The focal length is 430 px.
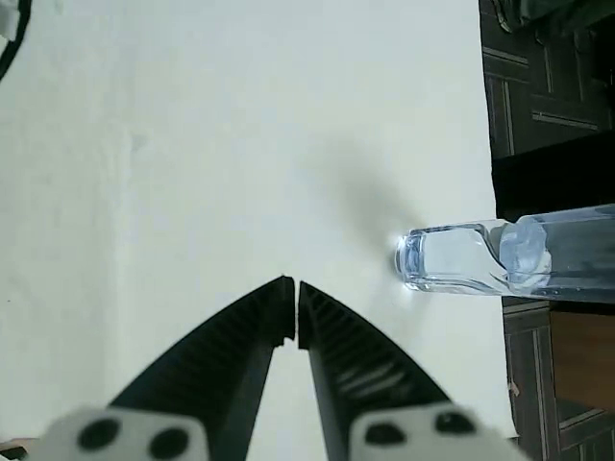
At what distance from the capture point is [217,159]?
334 millimetres

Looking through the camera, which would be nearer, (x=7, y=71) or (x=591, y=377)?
(x=7, y=71)

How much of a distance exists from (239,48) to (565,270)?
11.43 inches

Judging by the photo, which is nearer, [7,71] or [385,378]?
[385,378]

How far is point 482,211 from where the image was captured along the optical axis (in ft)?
1.547

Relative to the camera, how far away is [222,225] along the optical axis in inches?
13.03

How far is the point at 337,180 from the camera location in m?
0.385

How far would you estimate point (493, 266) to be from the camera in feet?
1.051

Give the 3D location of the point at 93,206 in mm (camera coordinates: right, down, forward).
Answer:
(-150, -17, 290)

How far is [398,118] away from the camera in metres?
0.426

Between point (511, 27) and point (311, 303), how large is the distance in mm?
1950

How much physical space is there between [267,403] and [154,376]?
266 mm

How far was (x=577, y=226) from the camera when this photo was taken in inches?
10.91

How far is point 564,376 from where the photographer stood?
5.555 feet

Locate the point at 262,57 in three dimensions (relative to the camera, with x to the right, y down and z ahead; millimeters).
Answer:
(-46, -144, 361)

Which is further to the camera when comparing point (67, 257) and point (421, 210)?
point (421, 210)

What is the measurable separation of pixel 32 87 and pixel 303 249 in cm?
21.9
